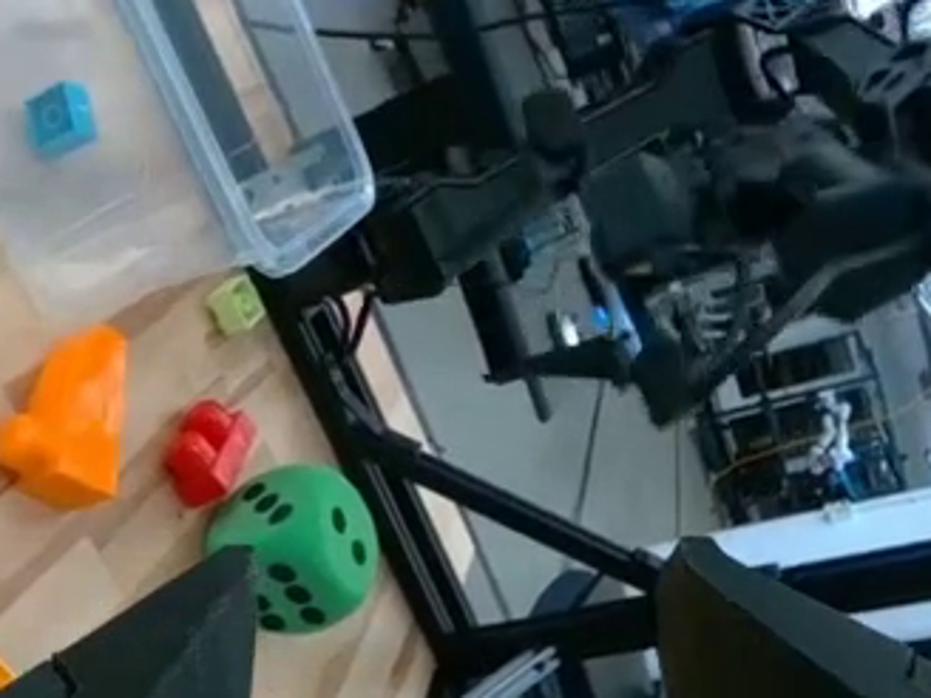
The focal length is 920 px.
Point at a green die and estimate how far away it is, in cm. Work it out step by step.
Position in the image: (296, 517)
Edges: (250, 480), (349, 612)
Apparent size = √((349 - 250)² + (612 - 480)²) = 165 px
Actual size ≈ 10.4 cm
Distance from the camera = focal length × actual size / apparent size = 920 × 10.4 / 165 = 58.0 cm
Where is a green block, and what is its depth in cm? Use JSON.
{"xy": [234, 305], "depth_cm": 64.1}
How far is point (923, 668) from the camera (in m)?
0.07
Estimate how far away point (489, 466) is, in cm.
328.7
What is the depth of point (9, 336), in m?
0.47
